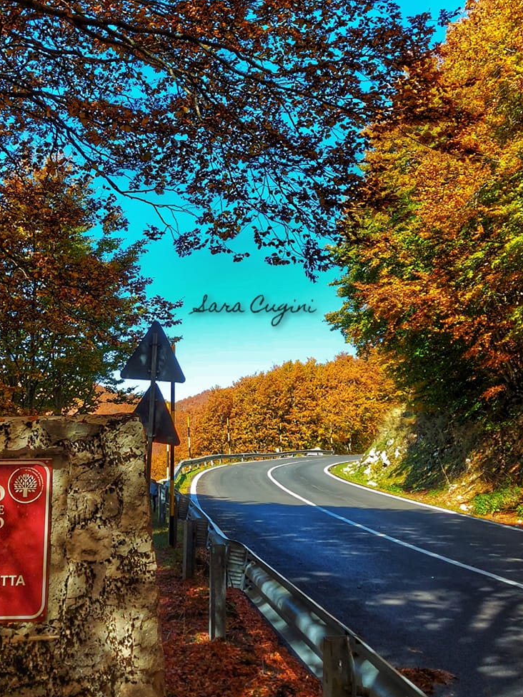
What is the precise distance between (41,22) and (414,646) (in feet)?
22.6

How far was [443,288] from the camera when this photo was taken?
18712 mm

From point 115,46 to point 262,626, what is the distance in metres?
5.67

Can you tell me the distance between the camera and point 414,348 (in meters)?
22.0

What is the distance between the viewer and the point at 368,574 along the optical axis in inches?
381

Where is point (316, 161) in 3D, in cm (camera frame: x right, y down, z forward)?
(52, -181, 639)

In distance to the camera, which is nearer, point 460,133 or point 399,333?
point 460,133

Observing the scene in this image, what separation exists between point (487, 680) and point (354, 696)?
2971mm

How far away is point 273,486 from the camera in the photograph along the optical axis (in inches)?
1061

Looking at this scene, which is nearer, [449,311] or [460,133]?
[460,133]

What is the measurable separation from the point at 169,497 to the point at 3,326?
7867 mm

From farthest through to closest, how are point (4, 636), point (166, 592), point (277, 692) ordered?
1. point (166, 592)
2. point (277, 692)
3. point (4, 636)

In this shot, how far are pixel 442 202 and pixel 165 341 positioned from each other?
10.2 meters

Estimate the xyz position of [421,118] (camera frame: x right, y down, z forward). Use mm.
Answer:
(1445, -2106, 6081)

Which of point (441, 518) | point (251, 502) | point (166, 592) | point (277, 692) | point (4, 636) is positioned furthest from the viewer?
point (251, 502)

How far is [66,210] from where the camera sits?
869 centimetres

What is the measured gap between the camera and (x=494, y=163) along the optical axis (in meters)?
16.7

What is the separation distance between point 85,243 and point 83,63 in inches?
461

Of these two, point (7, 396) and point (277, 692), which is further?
point (7, 396)

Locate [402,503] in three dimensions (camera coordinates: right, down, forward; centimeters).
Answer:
(396, 423, 2092)

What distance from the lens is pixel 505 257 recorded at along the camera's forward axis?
1617cm

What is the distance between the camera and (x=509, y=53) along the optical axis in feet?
53.8

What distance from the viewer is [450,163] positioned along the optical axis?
17.8 m
